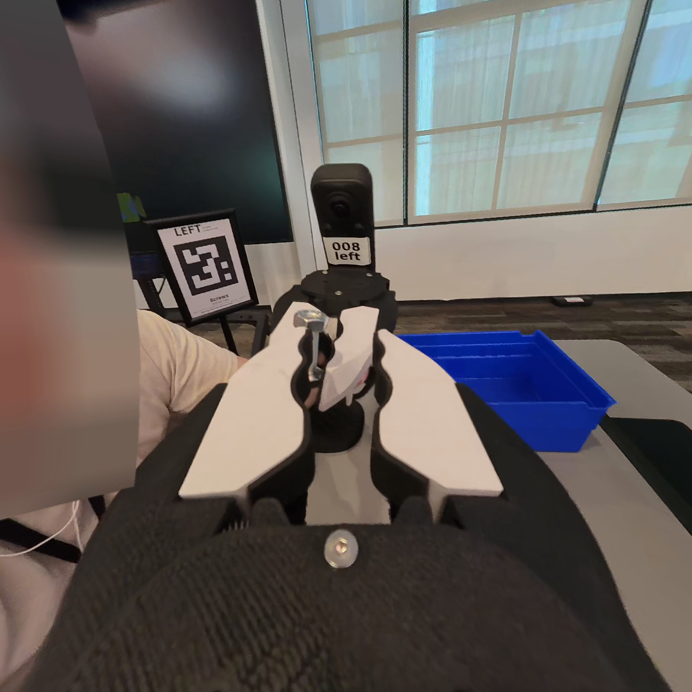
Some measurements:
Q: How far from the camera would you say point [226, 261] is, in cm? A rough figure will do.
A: 92
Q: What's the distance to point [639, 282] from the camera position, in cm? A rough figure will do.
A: 249
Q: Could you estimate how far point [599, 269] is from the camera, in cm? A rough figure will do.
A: 250
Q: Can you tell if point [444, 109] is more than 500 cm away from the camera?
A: no
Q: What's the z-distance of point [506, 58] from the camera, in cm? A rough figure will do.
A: 209
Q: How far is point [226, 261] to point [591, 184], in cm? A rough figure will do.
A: 291
